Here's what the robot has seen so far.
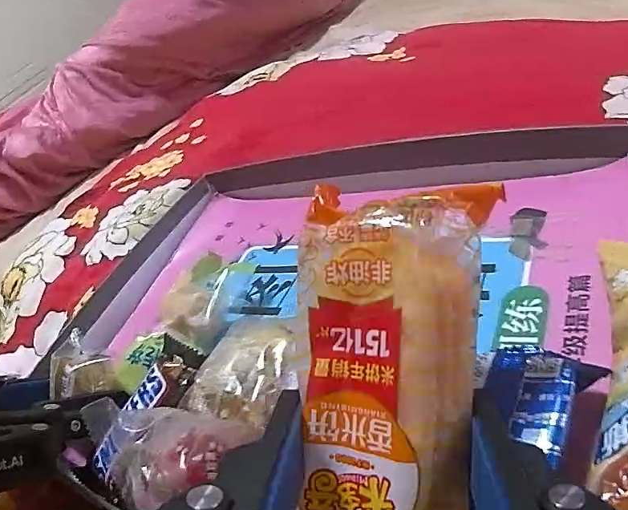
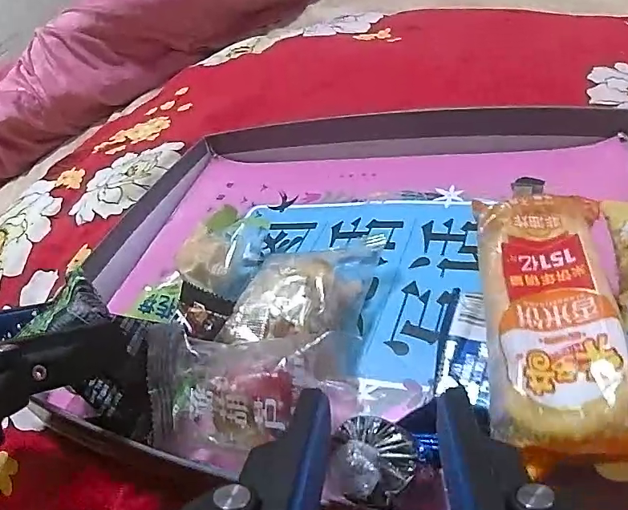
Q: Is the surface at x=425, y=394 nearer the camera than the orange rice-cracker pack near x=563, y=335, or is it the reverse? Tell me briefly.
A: The orange rice-cracker pack near x=563, y=335 is closest.
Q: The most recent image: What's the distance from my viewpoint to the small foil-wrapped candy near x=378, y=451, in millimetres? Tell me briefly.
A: 123 millimeters or so.
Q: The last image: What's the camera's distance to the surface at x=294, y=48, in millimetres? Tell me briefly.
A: 554 millimeters, roughly.
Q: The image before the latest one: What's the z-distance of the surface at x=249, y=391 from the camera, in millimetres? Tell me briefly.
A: Approximately 169 millimeters.
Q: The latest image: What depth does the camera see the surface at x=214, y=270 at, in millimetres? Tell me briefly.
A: 237 millimeters.
